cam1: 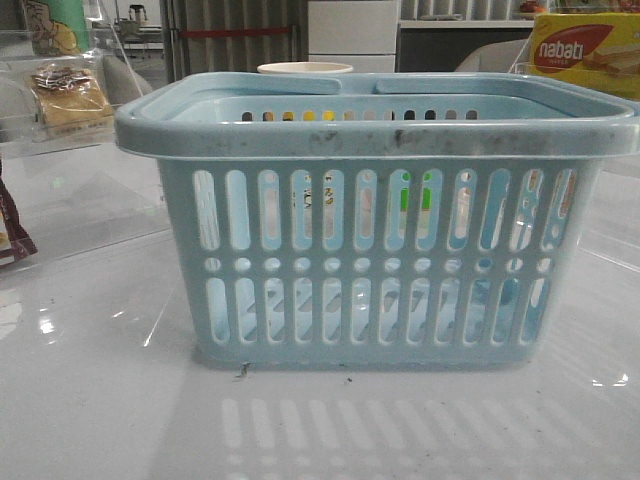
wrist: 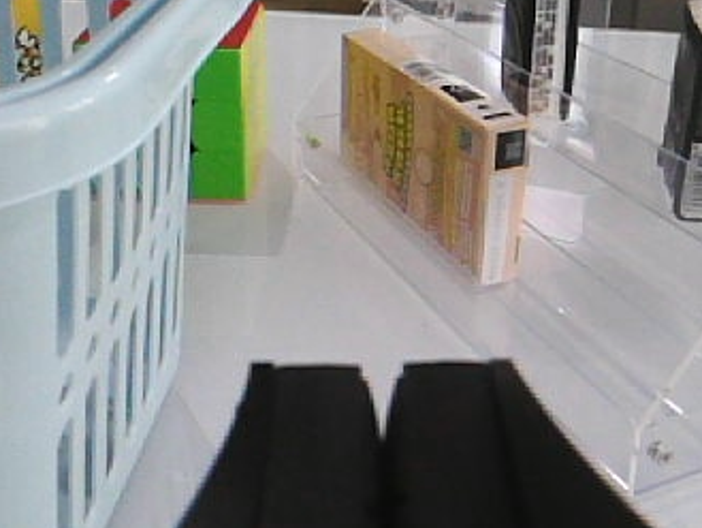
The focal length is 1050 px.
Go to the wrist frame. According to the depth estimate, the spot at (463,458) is 0.10 meters from the camera.
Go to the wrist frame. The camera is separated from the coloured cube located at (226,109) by 0.56 meters.
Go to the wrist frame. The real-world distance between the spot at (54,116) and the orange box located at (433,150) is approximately 0.31 meters.
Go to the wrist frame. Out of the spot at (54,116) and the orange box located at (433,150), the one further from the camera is the orange box located at (433,150).
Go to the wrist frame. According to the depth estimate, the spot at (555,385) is 0.45 meters from the camera.
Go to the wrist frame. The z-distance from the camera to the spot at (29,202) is 0.23 meters.
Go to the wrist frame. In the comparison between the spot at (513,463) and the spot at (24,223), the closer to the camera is the spot at (513,463).
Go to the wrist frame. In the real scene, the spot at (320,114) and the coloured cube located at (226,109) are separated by 0.14 meters, point to point.
